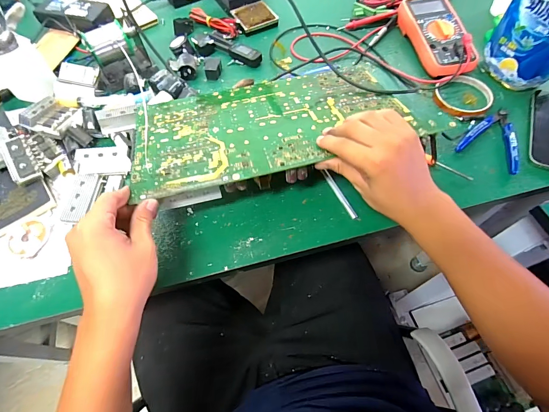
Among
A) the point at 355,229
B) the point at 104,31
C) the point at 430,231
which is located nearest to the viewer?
the point at 430,231

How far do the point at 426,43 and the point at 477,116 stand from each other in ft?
0.489

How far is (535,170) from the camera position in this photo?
0.411m

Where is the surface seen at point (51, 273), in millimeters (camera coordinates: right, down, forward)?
(-264, 80, 370)

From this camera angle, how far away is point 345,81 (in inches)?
17.67

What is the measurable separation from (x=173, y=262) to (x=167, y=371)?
255 millimetres

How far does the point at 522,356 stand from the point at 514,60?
41.1cm

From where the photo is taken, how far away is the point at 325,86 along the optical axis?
1.478 ft

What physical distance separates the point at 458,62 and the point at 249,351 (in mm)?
561

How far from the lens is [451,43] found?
499 millimetres

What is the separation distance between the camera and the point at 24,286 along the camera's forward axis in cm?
35.5

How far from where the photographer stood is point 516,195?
40.0 cm

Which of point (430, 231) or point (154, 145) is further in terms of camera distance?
point (154, 145)

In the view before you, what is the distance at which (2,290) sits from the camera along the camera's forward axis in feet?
1.159

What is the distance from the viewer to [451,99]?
1.617ft

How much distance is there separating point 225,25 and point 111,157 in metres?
0.326

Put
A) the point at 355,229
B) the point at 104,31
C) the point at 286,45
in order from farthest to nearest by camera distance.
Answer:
the point at 286,45 → the point at 104,31 → the point at 355,229

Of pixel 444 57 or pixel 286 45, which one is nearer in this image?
pixel 444 57

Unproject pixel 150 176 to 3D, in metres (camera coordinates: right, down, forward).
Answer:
(-0.138, -0.032, 0.346)

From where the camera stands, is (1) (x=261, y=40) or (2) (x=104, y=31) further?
(1) (x=261, y=40)

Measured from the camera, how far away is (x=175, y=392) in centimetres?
49.5

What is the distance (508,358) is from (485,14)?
623 mm

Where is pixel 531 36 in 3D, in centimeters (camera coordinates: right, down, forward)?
(35.4, -23.3, 43.0)
